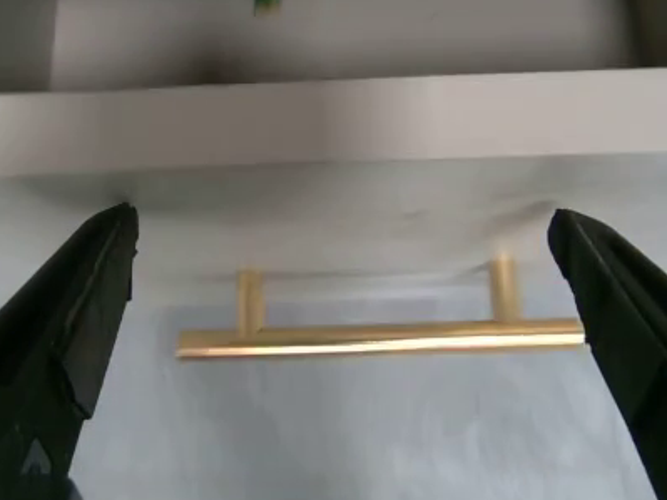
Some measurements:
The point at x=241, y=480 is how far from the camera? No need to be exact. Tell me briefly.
The point at x=241, y=480 sits 61 cm from the camera.
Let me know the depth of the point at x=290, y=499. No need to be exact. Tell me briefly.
From the lens, the point at x=290, y=499 is about 62 cm away.
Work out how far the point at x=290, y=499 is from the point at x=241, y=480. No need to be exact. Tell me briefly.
The distance of the point at x=290, y=499 from the point at x=241, y=480 is about 6 cm.
